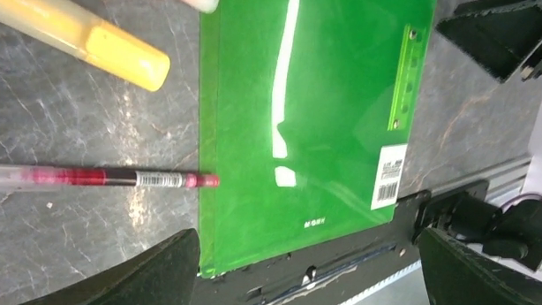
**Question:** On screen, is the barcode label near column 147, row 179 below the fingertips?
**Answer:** No.

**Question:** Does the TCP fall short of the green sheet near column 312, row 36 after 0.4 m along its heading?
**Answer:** No.

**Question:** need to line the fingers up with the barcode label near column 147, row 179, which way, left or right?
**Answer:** Left.

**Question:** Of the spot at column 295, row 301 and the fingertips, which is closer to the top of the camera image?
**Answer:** The fingertips.

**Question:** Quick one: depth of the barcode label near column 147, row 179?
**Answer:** Approx. 0.240 m.

